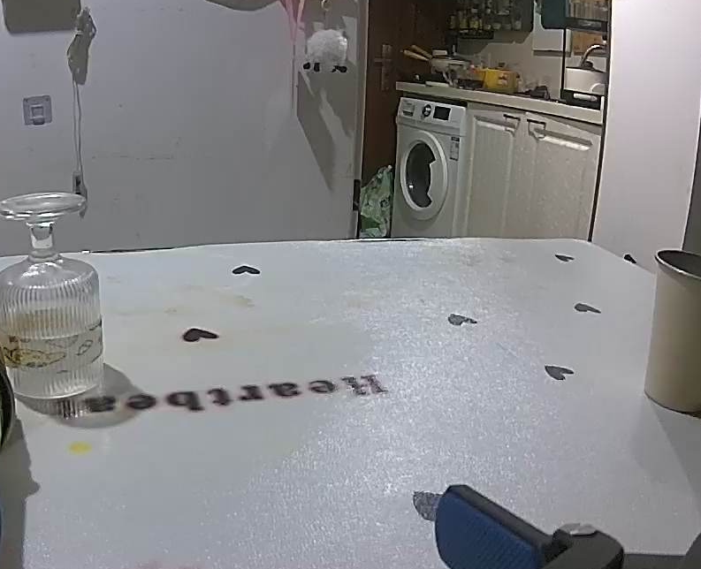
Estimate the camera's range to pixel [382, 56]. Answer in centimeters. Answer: roughly 350.9 centimeters
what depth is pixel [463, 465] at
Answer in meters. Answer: roughly 0.367 meters
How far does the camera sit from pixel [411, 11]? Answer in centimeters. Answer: roughly 349.7 centimeters
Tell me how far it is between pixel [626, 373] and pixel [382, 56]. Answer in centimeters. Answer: roughly 328.2 centimeters
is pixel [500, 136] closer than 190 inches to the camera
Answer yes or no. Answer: yes
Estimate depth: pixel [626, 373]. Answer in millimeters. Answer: roughly 507 millimeters
